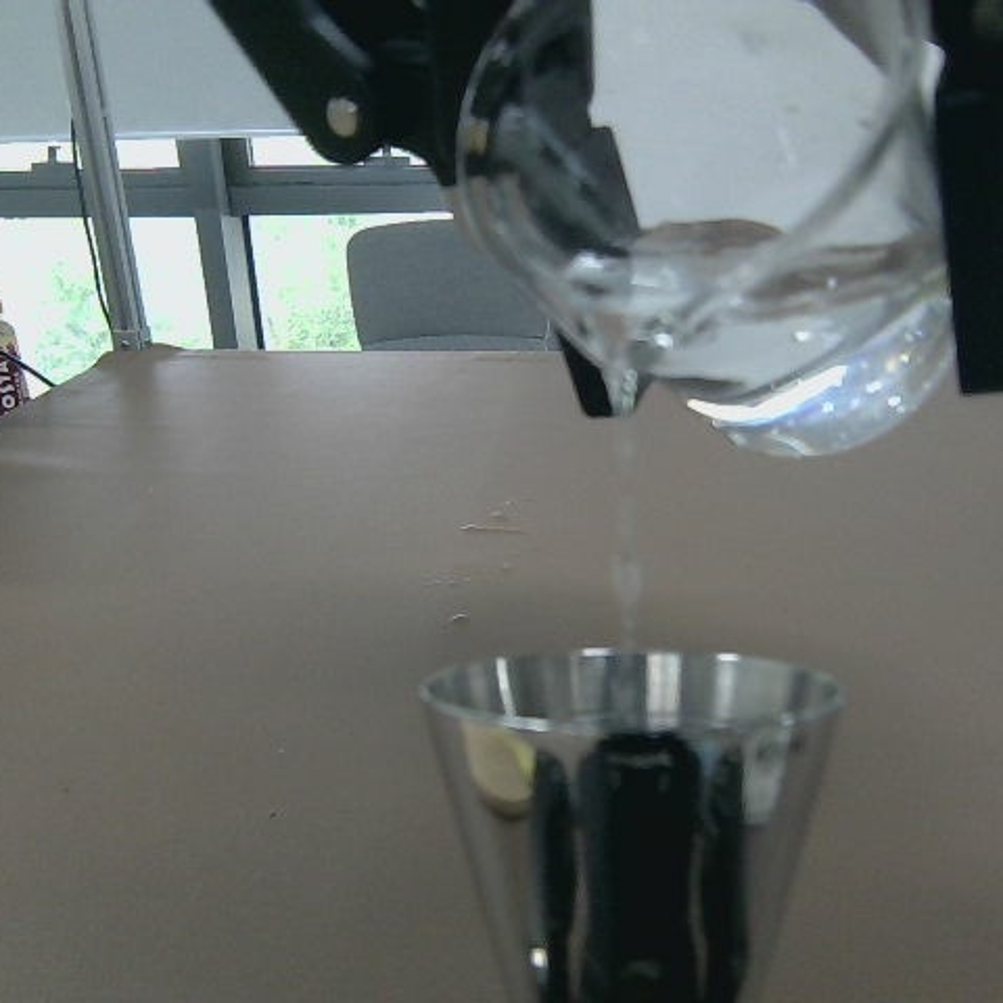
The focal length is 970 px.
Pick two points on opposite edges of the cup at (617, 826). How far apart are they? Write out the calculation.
Physical span ≈ 3.6 cm
Endpoints: (460, 826), (805, 826)
Span in pixels = 805 - 460 = 345 px
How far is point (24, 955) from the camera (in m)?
0.337
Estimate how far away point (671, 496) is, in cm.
71.6
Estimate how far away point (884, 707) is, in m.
0.467
